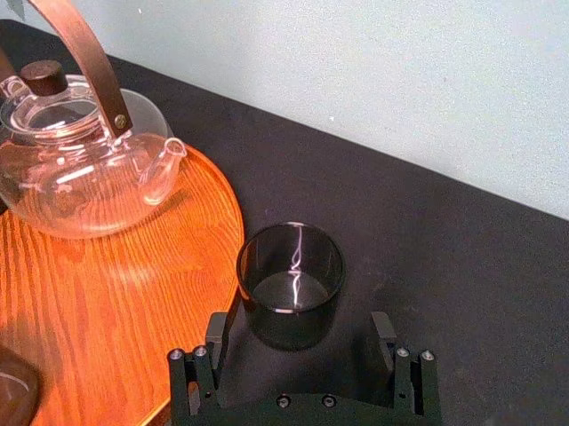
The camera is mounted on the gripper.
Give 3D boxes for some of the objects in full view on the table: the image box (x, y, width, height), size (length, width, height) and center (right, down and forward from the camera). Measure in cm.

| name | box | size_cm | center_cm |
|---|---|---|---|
| dark glass cup | [236, 222, 109, 129] | [6.5, 6.4, 5.9] | [0.4, 5.0, 22.9] |

